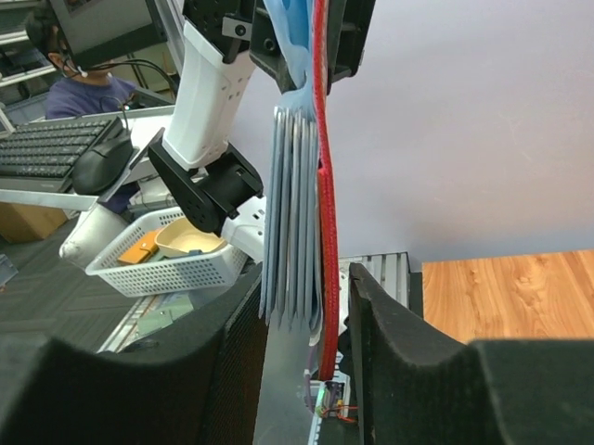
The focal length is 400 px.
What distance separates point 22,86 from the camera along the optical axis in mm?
3937

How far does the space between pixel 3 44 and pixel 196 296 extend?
4197 mm

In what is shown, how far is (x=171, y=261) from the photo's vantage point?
80.4 cm

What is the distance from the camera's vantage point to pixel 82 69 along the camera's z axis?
0.709 metres

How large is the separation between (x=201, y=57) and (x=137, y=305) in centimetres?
66.8

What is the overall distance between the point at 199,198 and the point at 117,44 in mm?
297

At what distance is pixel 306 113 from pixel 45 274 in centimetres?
358.2

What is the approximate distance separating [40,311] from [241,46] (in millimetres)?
2909

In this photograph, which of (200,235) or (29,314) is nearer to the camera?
(200,235)

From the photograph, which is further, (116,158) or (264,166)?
(264,166)

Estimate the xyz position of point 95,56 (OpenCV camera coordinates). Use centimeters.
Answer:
(-32.1, -26.7, 65.8)

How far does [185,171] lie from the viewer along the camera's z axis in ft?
1.549

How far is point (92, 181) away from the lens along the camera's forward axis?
0.511m

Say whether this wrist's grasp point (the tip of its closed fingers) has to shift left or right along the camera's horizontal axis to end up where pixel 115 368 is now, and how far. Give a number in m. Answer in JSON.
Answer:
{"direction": "left", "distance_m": 0.025}

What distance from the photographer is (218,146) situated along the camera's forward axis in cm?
46.1

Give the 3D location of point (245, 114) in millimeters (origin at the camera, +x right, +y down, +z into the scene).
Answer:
(-86, -184, 686)

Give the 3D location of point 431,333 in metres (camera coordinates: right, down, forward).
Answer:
(0.028, 0.023, 0.082)

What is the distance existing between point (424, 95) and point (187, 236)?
588 mm

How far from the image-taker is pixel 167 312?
79.7 cm

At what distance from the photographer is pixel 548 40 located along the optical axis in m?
0.540

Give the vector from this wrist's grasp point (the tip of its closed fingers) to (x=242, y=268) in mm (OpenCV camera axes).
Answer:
(-120, 80, 720)

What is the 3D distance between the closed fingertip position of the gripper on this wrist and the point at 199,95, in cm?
30.2

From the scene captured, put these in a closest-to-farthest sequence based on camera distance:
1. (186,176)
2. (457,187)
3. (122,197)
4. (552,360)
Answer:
(552,360) → (186,176) → (457,187) → (122,197)

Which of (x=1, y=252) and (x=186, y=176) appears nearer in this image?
(x=186, y=176)

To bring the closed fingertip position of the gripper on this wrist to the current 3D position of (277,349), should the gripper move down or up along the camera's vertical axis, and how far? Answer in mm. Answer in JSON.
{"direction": "down", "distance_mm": 193}

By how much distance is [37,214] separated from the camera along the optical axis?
365.4cm

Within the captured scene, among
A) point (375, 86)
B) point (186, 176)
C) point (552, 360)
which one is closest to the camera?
point (552, 360)
